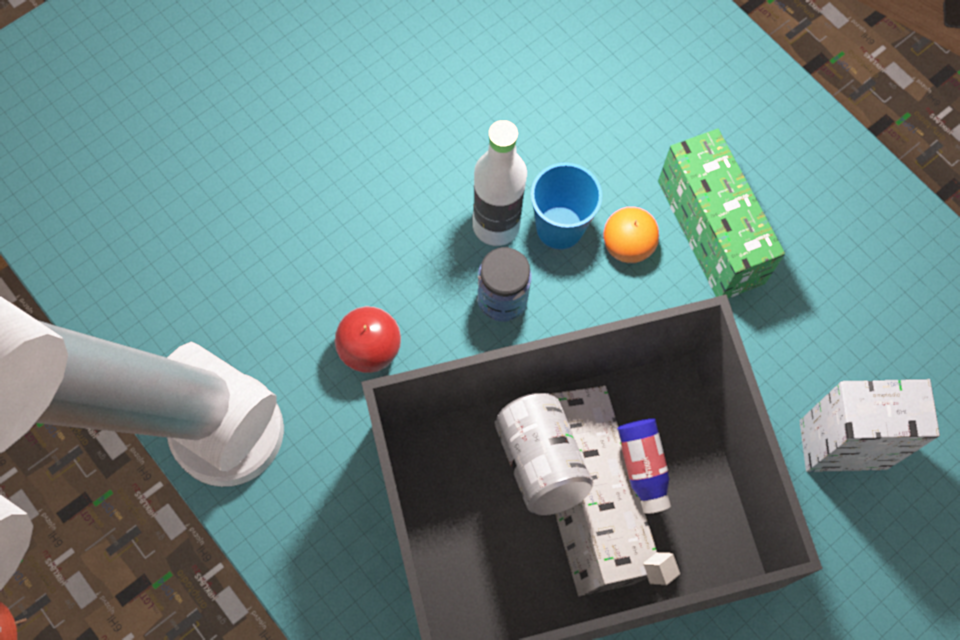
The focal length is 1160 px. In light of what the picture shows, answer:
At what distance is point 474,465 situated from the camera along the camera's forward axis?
1.346 meters

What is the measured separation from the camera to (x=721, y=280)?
1.386 metres

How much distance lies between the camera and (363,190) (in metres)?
1.468

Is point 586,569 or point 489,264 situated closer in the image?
point 586,569

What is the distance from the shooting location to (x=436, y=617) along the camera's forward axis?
1.287 metres

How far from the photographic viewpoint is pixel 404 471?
4.404 feet

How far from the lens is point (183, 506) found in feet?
7.367

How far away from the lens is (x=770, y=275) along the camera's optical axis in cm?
140.5

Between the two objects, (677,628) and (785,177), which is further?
(785,177)

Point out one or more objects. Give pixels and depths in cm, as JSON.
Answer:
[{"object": "jar", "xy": [504, 284], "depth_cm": 132.4}]

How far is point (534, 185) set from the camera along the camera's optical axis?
1368mm

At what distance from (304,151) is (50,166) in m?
0.321

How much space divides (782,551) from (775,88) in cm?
63.1

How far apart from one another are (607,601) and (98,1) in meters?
1.024

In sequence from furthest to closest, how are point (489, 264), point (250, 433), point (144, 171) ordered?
point (144, 171) → point (489, 264) → point (250, 433)

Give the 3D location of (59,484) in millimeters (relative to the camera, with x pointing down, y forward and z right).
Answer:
(320, 2256, -818)

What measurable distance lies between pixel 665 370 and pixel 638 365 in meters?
0.033

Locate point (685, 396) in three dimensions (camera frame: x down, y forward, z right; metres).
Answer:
(0.091, 1.379, 0.244)
